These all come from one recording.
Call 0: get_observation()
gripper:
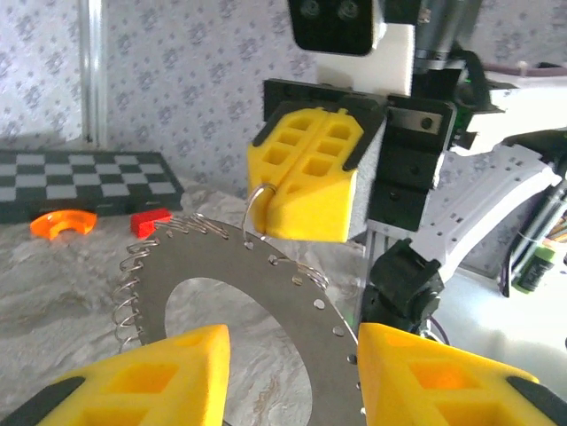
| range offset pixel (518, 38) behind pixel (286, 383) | 176 millimeters |
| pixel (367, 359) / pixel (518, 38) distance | 711 millimeters |
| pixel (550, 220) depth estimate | 655 millimeters |
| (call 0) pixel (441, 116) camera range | 169 millimeters |
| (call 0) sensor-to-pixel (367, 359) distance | 84 millimeters |
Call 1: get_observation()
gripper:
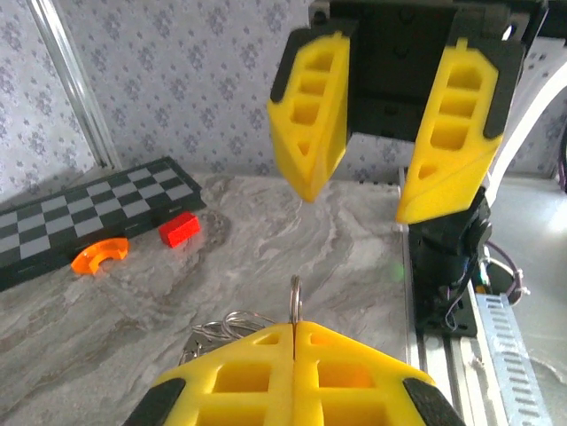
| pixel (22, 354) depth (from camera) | 427 millimeters |
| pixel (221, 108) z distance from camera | 766 millimeters |
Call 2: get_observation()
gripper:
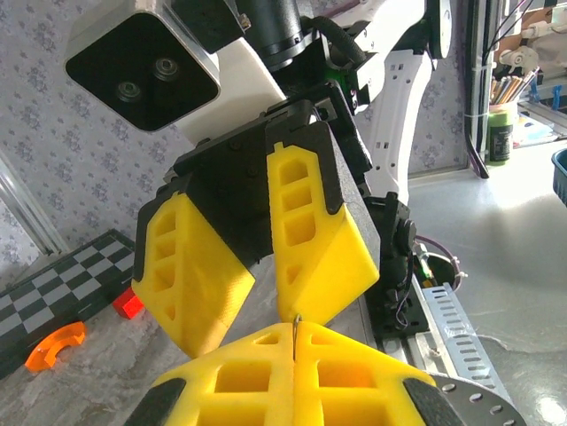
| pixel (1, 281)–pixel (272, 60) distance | 863 millimeters |
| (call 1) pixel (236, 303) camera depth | 474 millimeters |
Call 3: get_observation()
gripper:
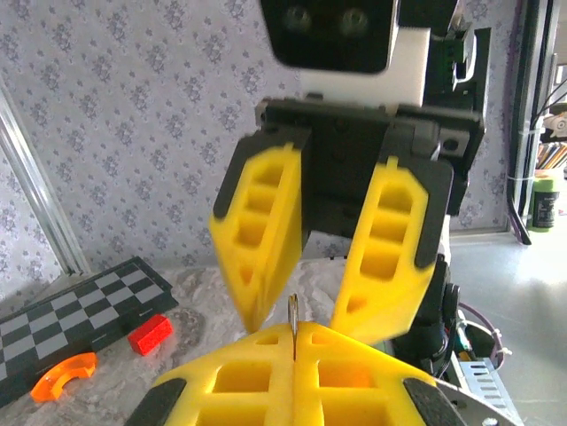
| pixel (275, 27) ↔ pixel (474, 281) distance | 593 millimeters |
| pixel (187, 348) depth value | 541 millimeters |
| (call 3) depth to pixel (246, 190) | 124 millimeters |
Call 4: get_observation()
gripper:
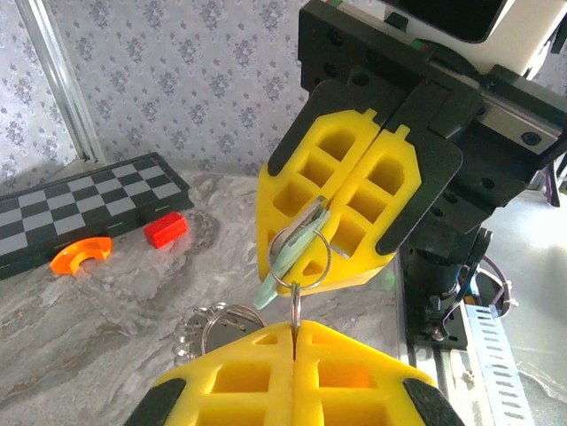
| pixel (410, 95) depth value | 111 millimeters |
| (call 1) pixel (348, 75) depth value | 142 millimeters |
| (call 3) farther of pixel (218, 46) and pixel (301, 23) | Pixel (218, 46) |
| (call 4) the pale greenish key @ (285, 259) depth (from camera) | 105 millimeters |
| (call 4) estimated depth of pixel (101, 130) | 839 millimeters |
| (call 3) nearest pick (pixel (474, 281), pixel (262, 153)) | Pixel (262, 153) |
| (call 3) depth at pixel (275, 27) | 118 millimeters |
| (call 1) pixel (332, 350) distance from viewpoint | 74 millimeters |
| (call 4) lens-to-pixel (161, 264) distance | 526 millimeters |
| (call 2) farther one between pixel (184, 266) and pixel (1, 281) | Pixel (1, 281) |
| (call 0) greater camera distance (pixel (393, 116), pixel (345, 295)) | Pixel (345, 295) |
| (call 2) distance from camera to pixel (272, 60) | 193 millimeters |
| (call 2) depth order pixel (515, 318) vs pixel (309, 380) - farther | Pixel (515, 318) |
